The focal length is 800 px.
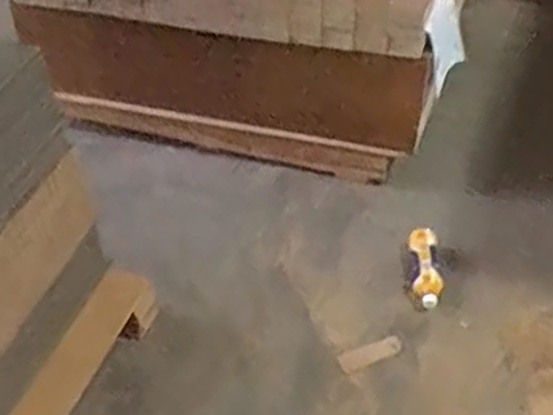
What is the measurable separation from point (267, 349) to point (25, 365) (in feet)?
1.733

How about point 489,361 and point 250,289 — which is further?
point 250,289

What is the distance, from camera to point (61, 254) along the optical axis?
149.7 centimetres

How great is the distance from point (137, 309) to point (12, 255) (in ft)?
1.489

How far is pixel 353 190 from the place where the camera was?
2037mm

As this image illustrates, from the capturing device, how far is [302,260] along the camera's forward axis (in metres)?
1.939

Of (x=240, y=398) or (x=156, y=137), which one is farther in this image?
(x=156, y=137)

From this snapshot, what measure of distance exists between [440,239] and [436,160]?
0.767 feet

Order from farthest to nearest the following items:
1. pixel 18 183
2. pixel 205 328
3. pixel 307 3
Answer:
pixel 205 328
pixel 307 3
pixel 18 183

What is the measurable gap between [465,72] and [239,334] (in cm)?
109.9

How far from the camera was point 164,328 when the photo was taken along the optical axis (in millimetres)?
1818

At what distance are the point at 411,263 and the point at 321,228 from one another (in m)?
0.245

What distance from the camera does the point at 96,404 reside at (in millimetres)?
1681

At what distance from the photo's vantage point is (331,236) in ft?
6.473

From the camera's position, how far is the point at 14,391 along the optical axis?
5.242 ft

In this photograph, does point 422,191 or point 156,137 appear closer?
point 422,191

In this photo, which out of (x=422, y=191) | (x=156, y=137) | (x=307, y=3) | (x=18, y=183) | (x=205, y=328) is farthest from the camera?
(x=156, y=137)

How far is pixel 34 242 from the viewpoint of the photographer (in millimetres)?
1429

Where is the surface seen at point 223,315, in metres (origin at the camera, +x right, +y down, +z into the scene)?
(-0.122, 0.248, 1.858)

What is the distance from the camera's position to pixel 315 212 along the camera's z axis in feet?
6.594

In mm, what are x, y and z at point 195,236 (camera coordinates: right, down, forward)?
(-200, 71, 1969)

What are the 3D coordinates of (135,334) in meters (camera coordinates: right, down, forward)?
(-0.315, 0.285, 1.791)

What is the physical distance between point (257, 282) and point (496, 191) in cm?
64.4
